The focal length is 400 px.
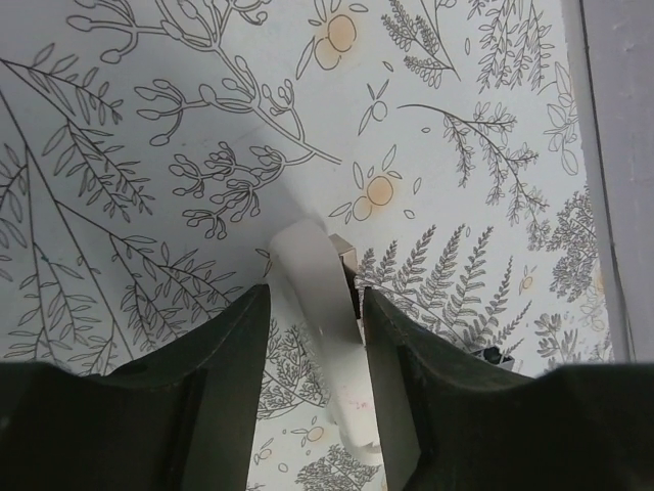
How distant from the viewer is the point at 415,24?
0.451 feet

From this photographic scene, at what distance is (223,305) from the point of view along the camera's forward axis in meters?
0.15

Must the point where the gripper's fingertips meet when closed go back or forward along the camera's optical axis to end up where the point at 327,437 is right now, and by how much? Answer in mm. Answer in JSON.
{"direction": "forward", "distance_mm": 51}

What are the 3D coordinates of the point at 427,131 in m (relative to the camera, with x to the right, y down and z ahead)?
(0.043, -0.046, 0.157)

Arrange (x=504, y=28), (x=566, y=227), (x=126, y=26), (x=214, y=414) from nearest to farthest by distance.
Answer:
(x=214, y=414) < (x=126, y=26) < (x=504, y=28) < (x=566, y=227)

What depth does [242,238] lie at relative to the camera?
14.0 centimetres

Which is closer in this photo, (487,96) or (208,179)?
(208,179)

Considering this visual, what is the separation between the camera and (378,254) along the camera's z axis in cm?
17.0

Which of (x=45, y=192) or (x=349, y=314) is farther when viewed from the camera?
(x=349, y=314)

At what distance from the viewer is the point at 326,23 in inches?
4.89

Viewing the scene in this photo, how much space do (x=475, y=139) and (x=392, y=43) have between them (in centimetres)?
5.8

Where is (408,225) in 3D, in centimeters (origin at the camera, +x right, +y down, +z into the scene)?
(3.8, -1.0, 17.1)

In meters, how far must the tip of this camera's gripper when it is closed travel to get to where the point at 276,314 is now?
0.02

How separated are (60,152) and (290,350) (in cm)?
10.9

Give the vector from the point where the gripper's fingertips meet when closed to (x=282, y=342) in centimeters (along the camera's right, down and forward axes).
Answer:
(-1.4, 2.0, 1.5)

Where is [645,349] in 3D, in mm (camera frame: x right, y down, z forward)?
(294, 90, 357)

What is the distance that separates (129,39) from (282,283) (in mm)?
92

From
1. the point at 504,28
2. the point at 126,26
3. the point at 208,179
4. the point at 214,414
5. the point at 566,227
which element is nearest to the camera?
the point at 214,414

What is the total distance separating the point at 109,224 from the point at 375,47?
0.337ft

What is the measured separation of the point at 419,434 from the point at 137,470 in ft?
0.14

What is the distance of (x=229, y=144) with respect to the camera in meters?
0.12

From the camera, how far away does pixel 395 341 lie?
9.3 centimetres

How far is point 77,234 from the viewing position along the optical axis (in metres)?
0.12

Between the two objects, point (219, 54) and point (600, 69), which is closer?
point (219, 54)

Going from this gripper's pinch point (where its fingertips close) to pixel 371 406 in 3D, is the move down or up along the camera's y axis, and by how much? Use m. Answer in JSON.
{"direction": "down", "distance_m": 0.046}

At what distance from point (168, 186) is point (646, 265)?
32.3 centimetres

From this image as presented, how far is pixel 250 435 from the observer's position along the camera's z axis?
115 mm
